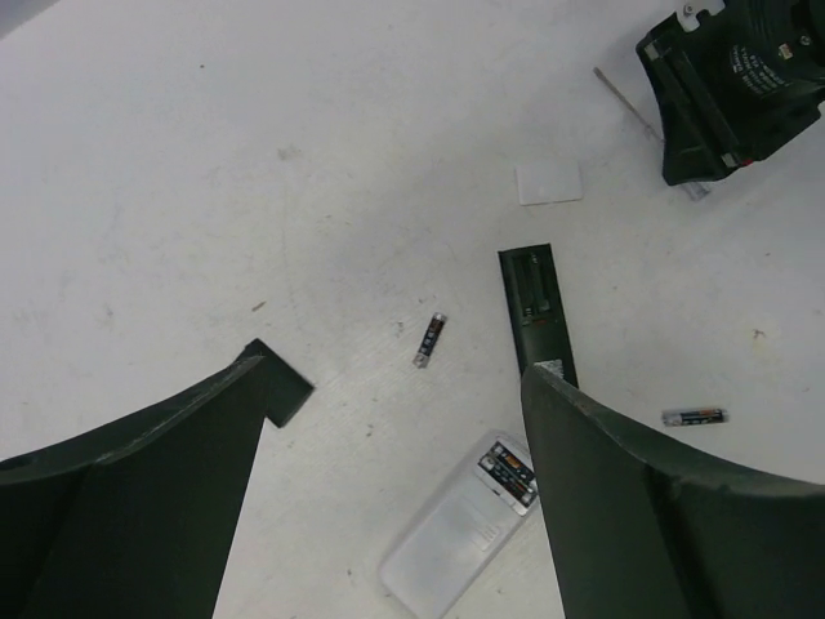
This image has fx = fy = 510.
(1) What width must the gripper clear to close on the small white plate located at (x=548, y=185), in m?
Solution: Maybe 0.050 m.
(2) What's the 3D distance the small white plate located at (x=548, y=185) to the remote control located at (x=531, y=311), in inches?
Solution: Roughly 4.1 in.
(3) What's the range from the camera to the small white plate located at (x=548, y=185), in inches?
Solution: Roughly 15.5 in.
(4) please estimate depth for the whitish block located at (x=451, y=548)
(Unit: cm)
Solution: About 35.9 cm from the camera.
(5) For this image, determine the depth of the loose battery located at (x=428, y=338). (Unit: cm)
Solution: Roughly 37.7 cm.
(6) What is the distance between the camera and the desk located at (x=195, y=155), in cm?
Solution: About 42.4 cm from the camera.
